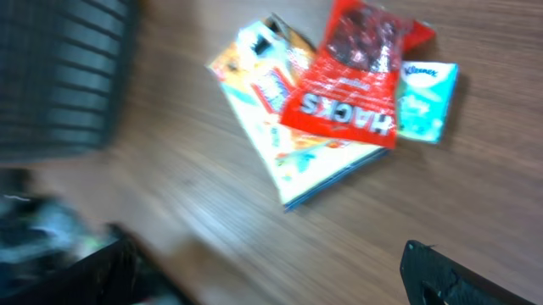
From the wrist camera view, how far is the teal carton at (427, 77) from the fingertips, in mm? Number only.

244

Quick one: is the red bag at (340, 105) leftward of the tool tip? (yes/no)

no

how far forward must the claw go to be level with the red bag
Give it in mm. Number only.

196

